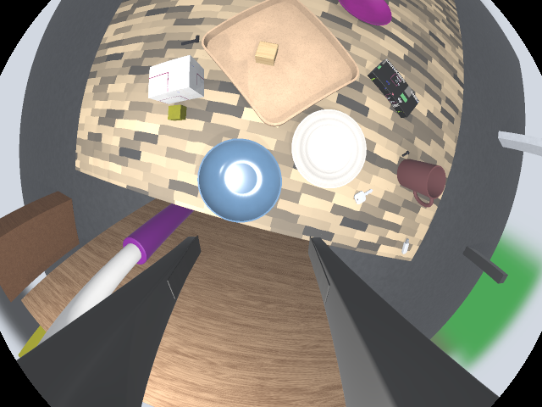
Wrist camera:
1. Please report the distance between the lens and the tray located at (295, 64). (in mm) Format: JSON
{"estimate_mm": 300}
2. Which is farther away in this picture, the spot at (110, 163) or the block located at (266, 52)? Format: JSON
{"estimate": "spot at (110, 163)"}
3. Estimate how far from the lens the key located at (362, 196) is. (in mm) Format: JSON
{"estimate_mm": 389}
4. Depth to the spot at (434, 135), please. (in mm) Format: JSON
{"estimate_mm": 340}
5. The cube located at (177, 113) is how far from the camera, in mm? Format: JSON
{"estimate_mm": 303}
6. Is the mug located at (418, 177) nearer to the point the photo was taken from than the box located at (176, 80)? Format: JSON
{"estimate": false}
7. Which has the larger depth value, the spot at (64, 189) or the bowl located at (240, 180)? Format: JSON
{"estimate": "spot at (64, 189)"}
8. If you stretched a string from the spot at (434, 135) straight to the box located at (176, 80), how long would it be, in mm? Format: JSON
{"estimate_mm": 609}
